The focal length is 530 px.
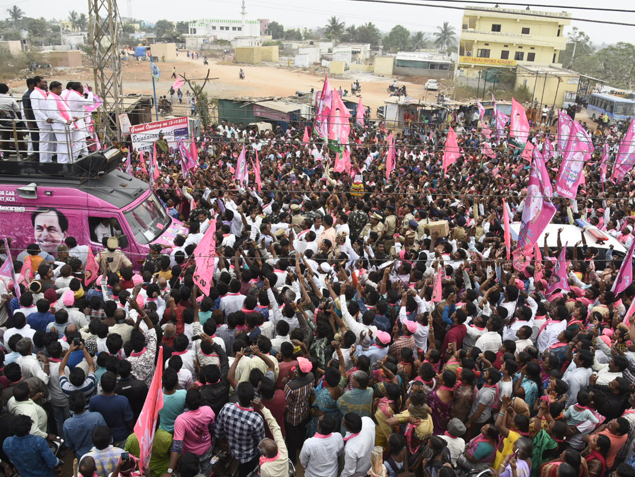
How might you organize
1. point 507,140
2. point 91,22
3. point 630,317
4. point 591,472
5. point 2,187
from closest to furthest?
point 591,472 < point 630,317 < point 2,187 < point 91,22 < point 507,140

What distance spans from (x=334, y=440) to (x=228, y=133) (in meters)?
19.6

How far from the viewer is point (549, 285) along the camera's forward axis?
8.38 metres

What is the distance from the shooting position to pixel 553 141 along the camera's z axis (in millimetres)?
22910

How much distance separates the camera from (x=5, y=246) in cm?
821

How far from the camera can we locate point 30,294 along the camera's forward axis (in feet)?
20.5

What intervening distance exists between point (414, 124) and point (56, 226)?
24.5 meters

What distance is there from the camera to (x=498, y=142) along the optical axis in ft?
74.7

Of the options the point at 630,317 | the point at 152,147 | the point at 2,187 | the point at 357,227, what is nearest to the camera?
the point at 630,317

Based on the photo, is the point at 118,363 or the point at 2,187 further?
the point at 2,187

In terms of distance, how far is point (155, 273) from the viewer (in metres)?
7.62

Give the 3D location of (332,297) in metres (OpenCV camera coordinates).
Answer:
(0.19, 0.76, 6.88)

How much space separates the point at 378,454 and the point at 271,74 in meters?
71.3

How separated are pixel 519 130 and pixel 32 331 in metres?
13.3

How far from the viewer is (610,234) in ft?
34.4

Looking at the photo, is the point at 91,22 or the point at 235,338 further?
the point at 91,22

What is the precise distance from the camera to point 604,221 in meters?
12.0

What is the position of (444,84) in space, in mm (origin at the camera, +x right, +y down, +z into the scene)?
(13914, -16838, 59012)

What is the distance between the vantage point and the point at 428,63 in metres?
67.9

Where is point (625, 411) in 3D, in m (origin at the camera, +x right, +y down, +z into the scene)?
(2.92, 1.64, 5.08)

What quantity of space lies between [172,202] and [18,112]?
11.2 ft

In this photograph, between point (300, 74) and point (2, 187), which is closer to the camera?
point (2, 187)

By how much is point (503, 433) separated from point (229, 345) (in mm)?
3136
